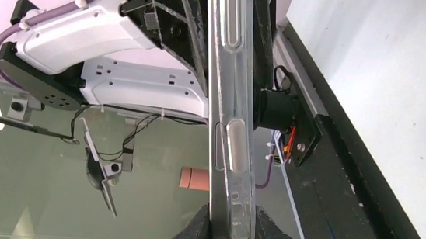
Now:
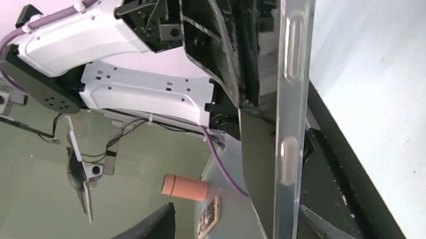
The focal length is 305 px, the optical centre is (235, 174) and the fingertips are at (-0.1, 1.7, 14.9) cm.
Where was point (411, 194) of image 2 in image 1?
[419, 181]
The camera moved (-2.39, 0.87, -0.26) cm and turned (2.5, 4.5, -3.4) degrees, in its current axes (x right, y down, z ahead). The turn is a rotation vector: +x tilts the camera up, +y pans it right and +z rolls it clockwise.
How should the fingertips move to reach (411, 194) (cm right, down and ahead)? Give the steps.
Same point in image 1: (419, 181)
Lens distortion: small
Corrected for the turn = (419, 181) rotated by (-2.5, -4.5, 3.4) degrees = (387, 204)
Disparity in x = 387 − 411 = -24 px
Pixels from centre = 387 − 235 = 152 px
Depth = (focal length × move right − pixels from centre × move ahead) ÷ disparity = (305 × (-2.39) − 152 × (-0.26)) ÷ (-24) = (-728.95 − (-39.52)) ÷ (-24) = -689.43 ÷ (-24) = 28.7 cm
Right of the camera ≈ 16.7 cm
Down from the camera ≈ 1.9 cm
From the fingertips = (right, down, depth) − fingertips = (16.7, 1.9, 28.7) − (-0.1, 1.7, 14.9) = (16.8, 0.2, 13.8) cm
If I closed now, would that point be between the fingertips? no
